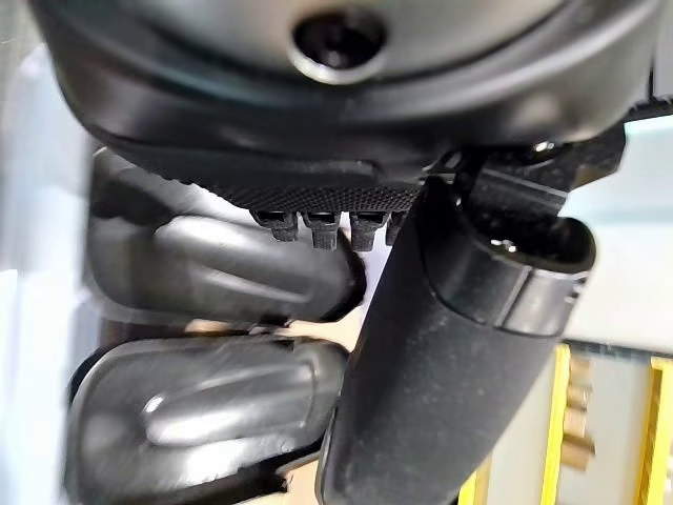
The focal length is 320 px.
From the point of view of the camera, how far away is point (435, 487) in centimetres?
8.2

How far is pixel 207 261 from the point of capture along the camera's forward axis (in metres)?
0.254

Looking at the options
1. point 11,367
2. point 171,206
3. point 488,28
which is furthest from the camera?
point 171,206

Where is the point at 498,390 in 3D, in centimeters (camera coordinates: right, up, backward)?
(3.1, -2.6, -6.7)

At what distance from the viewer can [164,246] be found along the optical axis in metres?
0.230

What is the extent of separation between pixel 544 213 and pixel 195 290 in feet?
0.818

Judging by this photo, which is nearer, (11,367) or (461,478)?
(461,478)

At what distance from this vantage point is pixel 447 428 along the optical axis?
7.3 cm

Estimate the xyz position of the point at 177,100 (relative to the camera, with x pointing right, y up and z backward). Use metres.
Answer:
(-0.025, 0.023, -0.045)

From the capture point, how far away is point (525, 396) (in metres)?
0.070

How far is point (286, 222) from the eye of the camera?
13.1 cm

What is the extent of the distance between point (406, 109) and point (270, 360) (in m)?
0.284

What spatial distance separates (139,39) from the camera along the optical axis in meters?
0.039

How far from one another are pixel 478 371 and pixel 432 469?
3.2 centimetres

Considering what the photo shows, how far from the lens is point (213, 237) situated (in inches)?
9.97

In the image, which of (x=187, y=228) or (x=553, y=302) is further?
(x=187, y=228)

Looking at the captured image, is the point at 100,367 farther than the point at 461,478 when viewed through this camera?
Yes

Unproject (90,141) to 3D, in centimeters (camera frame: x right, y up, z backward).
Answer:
(-13.4, 6.4, -16.3)

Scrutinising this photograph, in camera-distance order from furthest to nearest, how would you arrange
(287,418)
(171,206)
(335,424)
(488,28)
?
(287,418), (171,206), (335,424), (488,28)

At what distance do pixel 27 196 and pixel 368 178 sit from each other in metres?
0.179

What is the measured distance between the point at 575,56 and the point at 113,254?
24.6 centimetres

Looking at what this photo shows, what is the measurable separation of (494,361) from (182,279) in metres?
0.237

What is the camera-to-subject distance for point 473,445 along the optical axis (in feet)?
0.244
